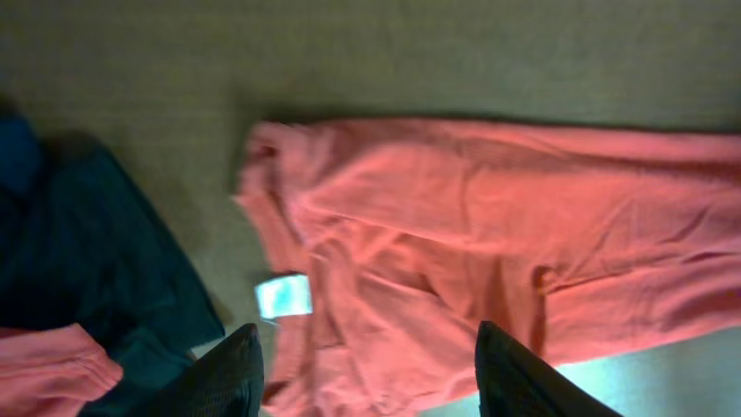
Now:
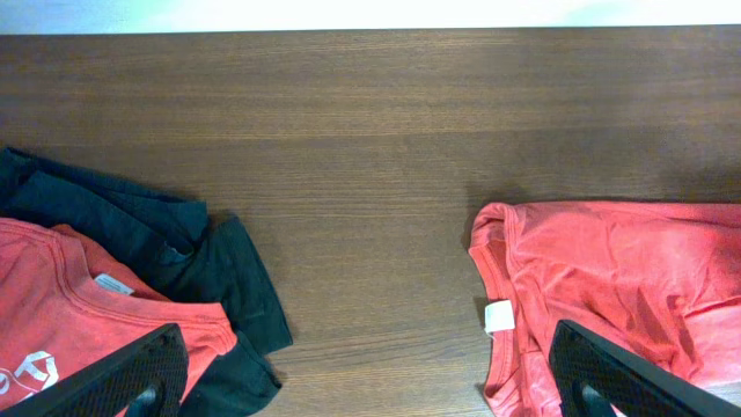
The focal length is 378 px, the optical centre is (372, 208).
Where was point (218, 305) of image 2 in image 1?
[75, 326]
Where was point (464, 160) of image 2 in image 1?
[496, 47]
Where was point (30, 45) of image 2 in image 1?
out of view
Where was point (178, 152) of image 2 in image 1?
out of view
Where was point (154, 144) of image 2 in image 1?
out of view
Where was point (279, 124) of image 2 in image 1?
out of view
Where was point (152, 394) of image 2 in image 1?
on the gripper
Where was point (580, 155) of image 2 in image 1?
[667, 46]
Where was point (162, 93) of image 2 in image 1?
out of view
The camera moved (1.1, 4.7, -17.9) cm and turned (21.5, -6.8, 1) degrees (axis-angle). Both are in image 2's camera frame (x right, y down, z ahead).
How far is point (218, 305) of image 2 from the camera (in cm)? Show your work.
Same point in image 1: (75, 326)
Lens distortion: small
Corrected for the turn = (75, 326) rotated by (-21.5, 6.8, -1) degrees = (93, 497)
Shift in y = 497 - 305 = 192 px
Pixels from centre = 497 - 208 = 289 px
Depth = (focal length * move down - pixels from centre * move ahead) / shift = (378 * 4.7 - 289 * (-17.9)) / 192 = (1776.6 - (-5173.1)) / 192 = 6949.7 / 192 = 36.2 cm
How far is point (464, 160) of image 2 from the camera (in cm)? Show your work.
Same point in image 1: (496, 47)
Lens distortion: small
Corrected for the turn = (496, 47) rotated by (-21.5, 6.8, -1) degrees = (534, 192)
Shift in x = 534 - 464 = 70 px
Pixels from centre = 534 - 372 = 162 px
Depth = (focal length * move right - pixels from centre * move ahead) / shift = (378 * 1.1 - 162 * (-17.9)) / 70 = (415.8 - (-2899.8)) / 70 = 3315.6 / 70 = 47.4 cm
